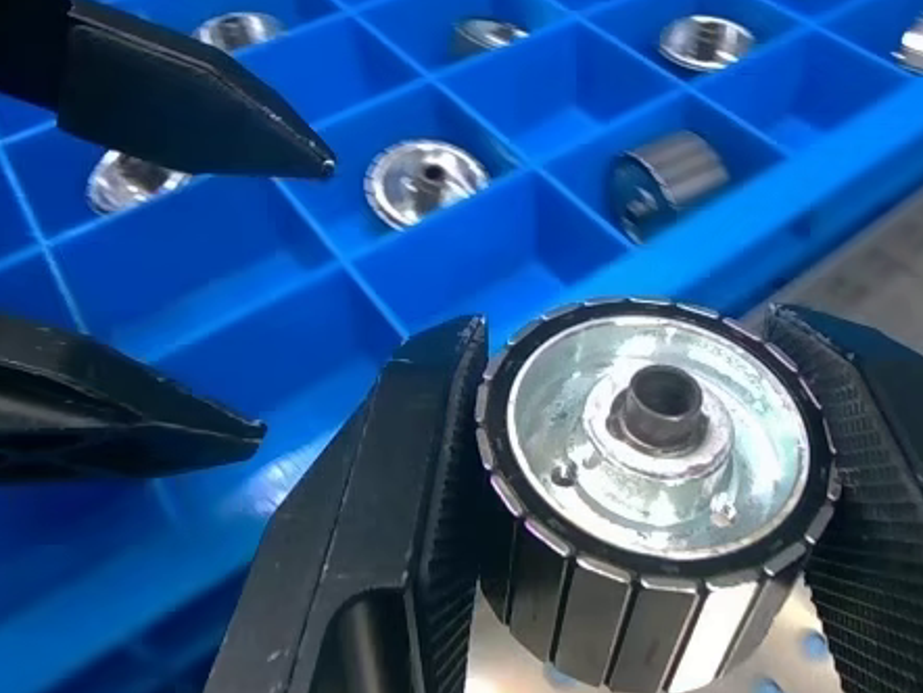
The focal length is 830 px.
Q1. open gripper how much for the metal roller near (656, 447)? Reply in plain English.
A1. Around 3.1 centimetres across.

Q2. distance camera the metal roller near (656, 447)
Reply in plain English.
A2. I'd estimate 7.6 centimetres.

